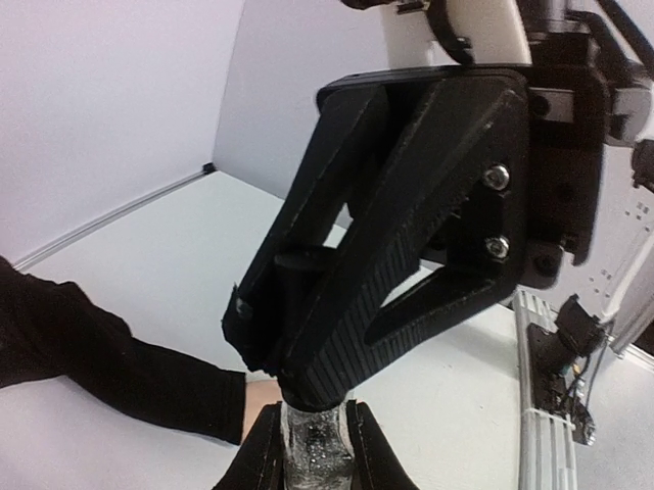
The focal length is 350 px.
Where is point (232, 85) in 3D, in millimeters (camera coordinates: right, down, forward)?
(-190, -339, 705)

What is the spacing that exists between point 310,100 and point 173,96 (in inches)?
10.56

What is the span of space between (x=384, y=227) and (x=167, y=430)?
0.330m

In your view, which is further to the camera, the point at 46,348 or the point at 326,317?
the point at 46,348

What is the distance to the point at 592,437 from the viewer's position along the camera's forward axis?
1.180 ft

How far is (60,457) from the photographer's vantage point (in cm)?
21.5

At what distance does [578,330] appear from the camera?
405 millimetres

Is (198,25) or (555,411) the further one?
(198,25)

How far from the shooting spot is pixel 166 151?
639 millimetres

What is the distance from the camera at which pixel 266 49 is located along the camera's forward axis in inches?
25.28

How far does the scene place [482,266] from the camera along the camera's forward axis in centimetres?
9.1

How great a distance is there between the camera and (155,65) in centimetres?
50.5

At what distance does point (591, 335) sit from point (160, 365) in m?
0.561

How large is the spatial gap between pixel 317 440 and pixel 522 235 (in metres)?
0.076

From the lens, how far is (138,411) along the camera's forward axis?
269 millimetres

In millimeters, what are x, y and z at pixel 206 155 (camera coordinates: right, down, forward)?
(-263, -196, 780)

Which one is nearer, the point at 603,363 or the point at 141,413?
the point at 141,413

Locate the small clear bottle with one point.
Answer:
(312, 449)
